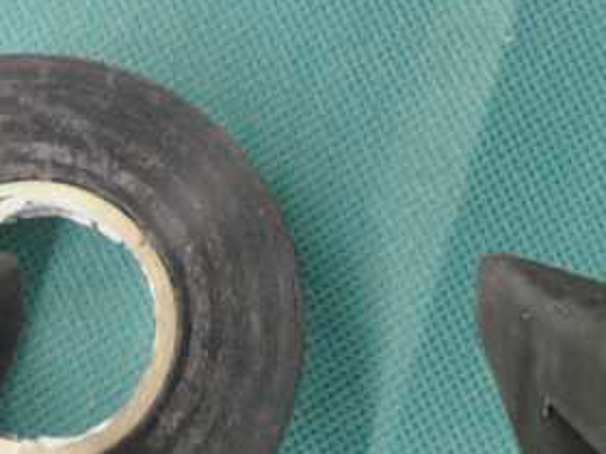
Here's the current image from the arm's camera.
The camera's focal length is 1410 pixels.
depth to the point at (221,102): 20.1 centimeters
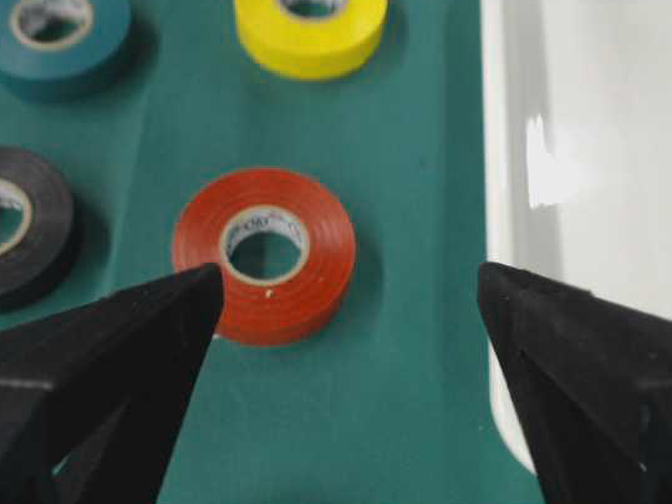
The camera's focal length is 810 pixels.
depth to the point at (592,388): 10.1 centimeters
